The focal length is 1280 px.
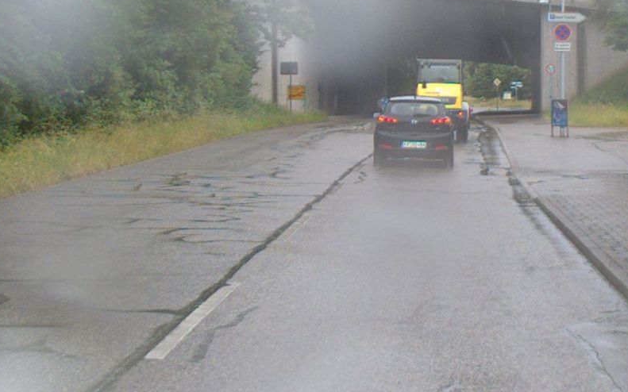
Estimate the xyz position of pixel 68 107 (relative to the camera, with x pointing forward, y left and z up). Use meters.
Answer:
(31.86, 5.95, 2.07)

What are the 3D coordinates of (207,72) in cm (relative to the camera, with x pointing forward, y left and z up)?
(4812, 395, 439)

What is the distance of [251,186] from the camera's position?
20.3 m

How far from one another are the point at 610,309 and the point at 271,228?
5.43m

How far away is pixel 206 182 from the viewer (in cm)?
2101

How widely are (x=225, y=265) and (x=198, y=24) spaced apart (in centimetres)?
3187

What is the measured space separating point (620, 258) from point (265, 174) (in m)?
12.4

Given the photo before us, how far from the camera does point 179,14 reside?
1671 inches

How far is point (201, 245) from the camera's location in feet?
41.5

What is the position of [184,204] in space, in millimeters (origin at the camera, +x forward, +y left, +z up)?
(17253, 1702, -100)

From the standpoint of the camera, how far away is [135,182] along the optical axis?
20798mm

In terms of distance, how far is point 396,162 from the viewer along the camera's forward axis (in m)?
27.1

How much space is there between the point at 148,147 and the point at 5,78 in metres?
4.44

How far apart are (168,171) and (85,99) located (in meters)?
10.7

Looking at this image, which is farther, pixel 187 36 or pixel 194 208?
pixel 187 36

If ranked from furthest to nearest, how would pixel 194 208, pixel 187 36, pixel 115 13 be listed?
pixel 187 36
pixel 115 13
pixel 194 208

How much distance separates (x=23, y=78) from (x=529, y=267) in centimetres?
1736

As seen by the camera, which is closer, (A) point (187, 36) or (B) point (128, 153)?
(B) point (128, 153)

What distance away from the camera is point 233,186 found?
20270mm

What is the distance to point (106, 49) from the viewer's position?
31.8m

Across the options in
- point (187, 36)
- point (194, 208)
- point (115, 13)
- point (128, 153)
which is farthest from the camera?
point (187, 36)

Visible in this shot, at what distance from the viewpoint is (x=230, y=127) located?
141 ft

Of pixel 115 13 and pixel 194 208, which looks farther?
pixel 115 13
